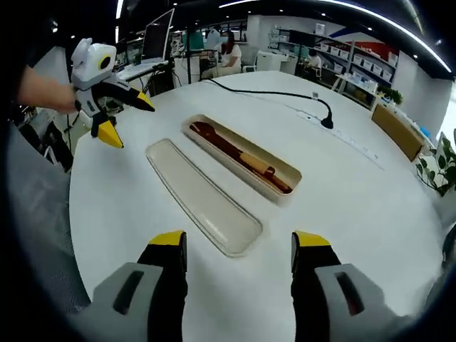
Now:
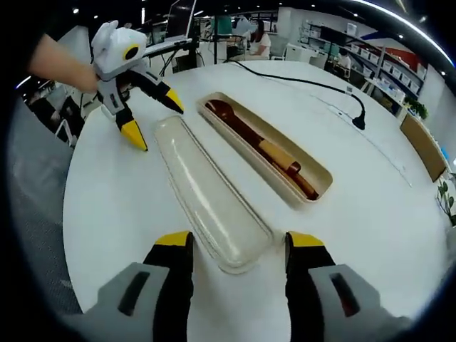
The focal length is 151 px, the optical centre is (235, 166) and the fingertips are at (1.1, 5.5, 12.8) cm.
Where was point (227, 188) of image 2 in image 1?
[218, 193]
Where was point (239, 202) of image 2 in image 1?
[229, 203]
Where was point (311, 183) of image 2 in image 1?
[285, 181]
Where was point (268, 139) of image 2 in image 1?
[246, 151]
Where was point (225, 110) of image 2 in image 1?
[208, 130]
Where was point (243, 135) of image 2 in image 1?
[225, 150]
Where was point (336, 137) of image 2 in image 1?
[305, 140]
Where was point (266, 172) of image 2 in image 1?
[247, 178]
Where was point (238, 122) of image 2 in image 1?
[220, 140]
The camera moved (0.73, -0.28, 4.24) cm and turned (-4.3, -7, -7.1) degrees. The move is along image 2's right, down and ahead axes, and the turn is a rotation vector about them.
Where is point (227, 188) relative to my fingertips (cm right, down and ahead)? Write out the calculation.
In image 1: (218, 193)
Lens distortion: small
Corrected for the turn = (218, 193) rotated by (4.3, 7, 7.1) degrees = (234, 180)
Disparity in y = 180 - 188 = -8 px, too small to triangulate
Depth ≈ 15.9 cm
Right of the camera = (x - centre x) * depth / focal length = (227 - 235) * 15.9 / 151 = -0.8 cm
Down from the camera = (y - centre y) * depth / focal length = (188 - 166) * 15.9 / 151 = 2.3 cm
Offset = (right, down, depth) - fingertips = (-0.8, 2.3, 15.9) - (1.1, 5.5, 12.8) = (-1.9, -3.2, 3.1) cm
Between the fingers? no
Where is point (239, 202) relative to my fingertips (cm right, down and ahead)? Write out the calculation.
In image 1: (229, 203)
Lens distortion: too large to triangulate
Depth ≈ 14.8 cm
Right of the camera = (x - centre x) * depth / focal length = (239 - 235) * 14.8 / 151 = 0.4 cm
Down from the camera = (y - centre y) * depth / focal length = (202 - 166) * 14.8 / 151 = 3.5 cm
Offset = (right, down, depth) - fingertips = (0.4, 3.5, 14.8) - (1.1, 5.5, 12.8) = (-0.7, -2.0, 2.0) cm
Between the fingers? no
